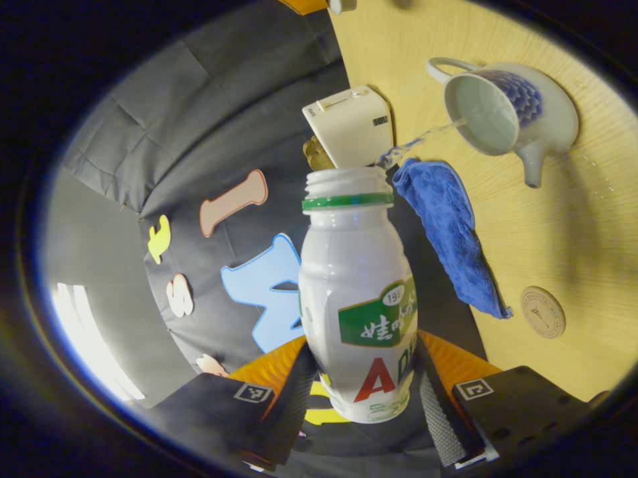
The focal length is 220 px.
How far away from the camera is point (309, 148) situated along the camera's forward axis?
39.8 cm

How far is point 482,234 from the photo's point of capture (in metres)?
0.23

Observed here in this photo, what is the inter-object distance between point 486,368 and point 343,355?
0.07 m

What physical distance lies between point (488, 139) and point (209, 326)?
2.701 ft

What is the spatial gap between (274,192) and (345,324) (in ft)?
1.62

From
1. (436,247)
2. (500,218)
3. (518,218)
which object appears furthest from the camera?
(436,247)

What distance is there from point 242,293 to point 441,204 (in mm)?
556

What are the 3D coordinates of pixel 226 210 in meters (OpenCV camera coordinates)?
(-0.263, -0.089, 0.559)

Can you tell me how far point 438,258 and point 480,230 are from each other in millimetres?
216

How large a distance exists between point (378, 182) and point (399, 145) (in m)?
0.39

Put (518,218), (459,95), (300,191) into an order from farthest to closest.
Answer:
(300,191) → (518,218) → (459,95)

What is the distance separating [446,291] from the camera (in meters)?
0.42

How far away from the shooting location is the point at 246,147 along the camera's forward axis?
19.26 inches

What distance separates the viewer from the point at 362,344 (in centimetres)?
7.2

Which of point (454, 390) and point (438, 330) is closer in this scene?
point (454, 390)

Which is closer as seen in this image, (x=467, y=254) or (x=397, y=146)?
(x=467, y=254)

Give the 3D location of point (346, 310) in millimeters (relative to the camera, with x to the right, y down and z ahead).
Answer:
(9, 29, 72)

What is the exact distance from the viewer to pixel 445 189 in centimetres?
27.1

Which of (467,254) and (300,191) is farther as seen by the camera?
(300,191)

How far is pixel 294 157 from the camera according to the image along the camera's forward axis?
49.7 centimetres

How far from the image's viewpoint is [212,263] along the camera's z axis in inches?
23.34

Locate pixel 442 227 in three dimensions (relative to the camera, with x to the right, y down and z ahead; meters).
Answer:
(0.207, -0.023, 0.314)

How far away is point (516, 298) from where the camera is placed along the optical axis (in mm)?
184
